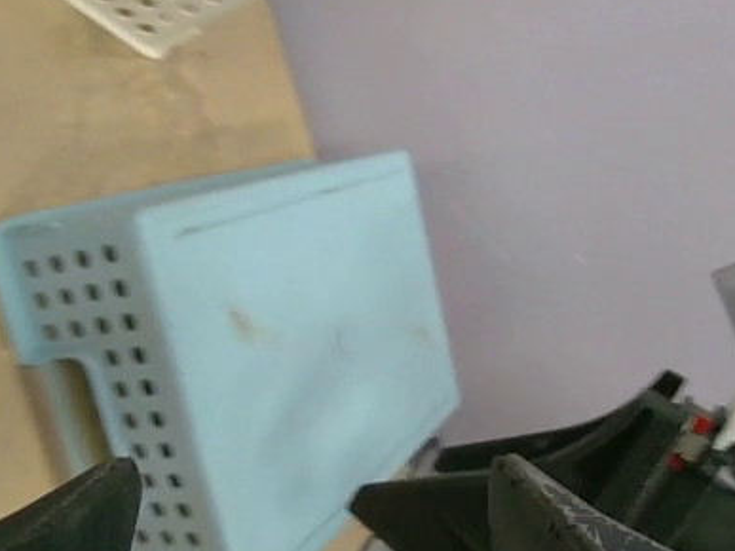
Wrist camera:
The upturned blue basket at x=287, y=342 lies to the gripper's left.
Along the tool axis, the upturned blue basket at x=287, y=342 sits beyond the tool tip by 17 cm.
